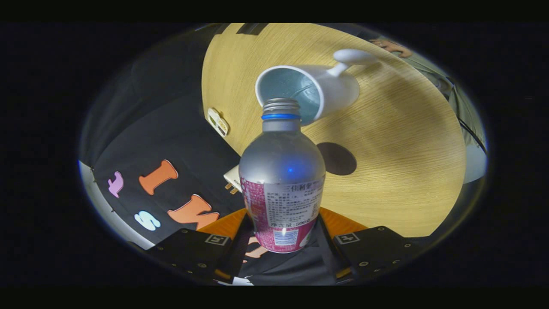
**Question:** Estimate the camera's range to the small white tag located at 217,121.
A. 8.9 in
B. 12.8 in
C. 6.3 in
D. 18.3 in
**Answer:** D. 18.3 in

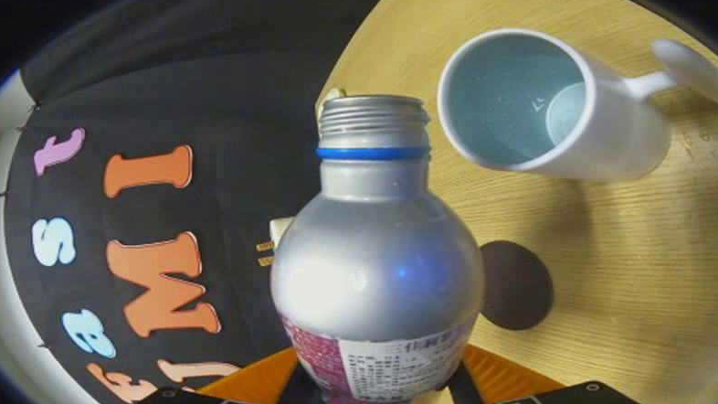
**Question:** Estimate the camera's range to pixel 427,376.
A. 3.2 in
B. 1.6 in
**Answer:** A. 3.2 in

